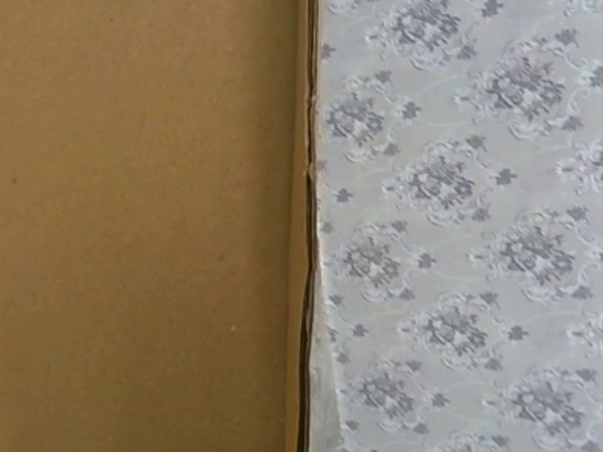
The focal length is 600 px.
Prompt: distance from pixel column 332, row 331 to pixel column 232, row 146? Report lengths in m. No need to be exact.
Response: 0.38 meters

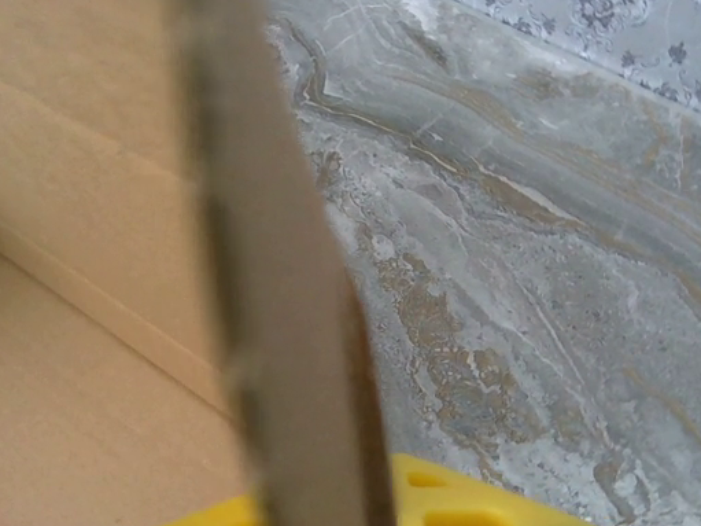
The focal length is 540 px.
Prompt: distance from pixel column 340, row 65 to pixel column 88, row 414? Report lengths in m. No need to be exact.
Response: 0.28 meters

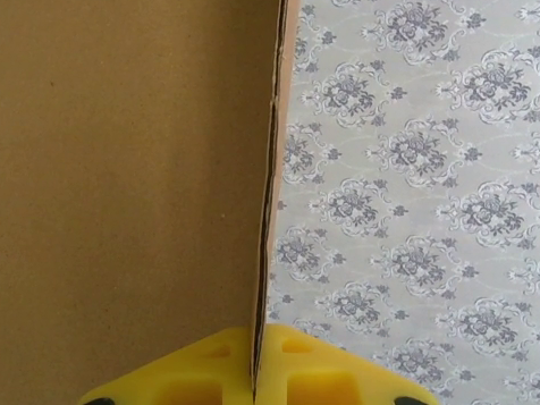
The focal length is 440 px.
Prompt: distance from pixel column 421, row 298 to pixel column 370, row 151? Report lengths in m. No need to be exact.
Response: 0.16 meters

